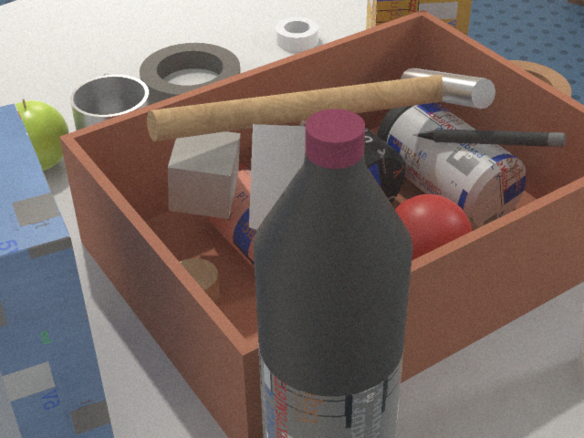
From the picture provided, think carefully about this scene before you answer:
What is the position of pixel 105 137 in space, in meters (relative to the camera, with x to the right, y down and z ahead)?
(-0.162, -0.071, 0.817)

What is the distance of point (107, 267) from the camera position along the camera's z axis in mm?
829

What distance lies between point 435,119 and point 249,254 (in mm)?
226

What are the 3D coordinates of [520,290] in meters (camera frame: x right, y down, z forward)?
(0.187, 0.059, 0.772)

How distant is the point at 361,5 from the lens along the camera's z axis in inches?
48.61

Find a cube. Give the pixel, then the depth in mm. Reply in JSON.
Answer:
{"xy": [203, 174], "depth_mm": 772}

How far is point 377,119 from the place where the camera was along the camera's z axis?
1.006 m

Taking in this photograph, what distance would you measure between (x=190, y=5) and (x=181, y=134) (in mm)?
532

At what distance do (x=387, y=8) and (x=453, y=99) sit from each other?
0.586 ft

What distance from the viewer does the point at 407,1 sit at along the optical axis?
0.981 metres

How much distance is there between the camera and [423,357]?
0.741 metres

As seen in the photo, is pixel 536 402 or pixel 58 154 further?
pixel 58 154

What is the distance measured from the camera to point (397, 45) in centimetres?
96.2

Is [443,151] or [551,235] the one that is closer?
[551,235]

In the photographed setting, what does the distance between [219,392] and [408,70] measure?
15.62 inches

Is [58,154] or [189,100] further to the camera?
[58,154]

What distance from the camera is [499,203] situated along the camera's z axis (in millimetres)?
860

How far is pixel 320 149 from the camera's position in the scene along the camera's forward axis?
18.25 inches
